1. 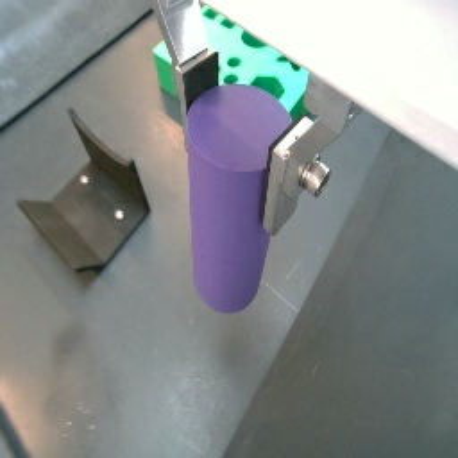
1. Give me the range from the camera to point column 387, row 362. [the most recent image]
196 mm.
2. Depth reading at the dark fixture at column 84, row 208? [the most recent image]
368 mm.
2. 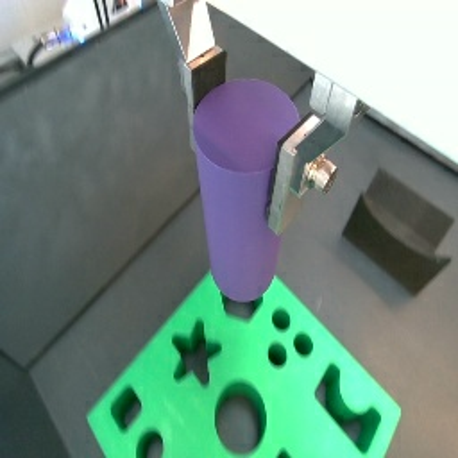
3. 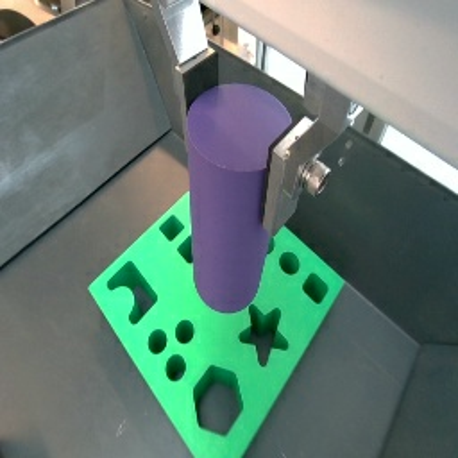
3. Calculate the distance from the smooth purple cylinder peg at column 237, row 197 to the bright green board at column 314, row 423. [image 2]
232 mm.
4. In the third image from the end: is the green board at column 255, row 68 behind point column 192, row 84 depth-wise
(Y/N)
Y.
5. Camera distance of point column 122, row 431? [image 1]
264 mm.
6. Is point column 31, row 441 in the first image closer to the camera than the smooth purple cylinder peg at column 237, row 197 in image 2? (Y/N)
N.
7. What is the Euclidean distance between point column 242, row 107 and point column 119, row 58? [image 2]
317 mm.
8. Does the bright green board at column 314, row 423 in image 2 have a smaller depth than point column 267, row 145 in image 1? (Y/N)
N.
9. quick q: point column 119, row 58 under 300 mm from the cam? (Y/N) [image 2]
N.
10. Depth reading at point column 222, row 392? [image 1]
274 mm.
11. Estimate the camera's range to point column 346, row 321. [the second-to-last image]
379 mm.
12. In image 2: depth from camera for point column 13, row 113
323 mm.
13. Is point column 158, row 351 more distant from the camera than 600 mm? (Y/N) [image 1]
N.
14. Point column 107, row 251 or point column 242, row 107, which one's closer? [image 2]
Point column 242, row 107.
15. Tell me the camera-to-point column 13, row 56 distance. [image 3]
429 mm.
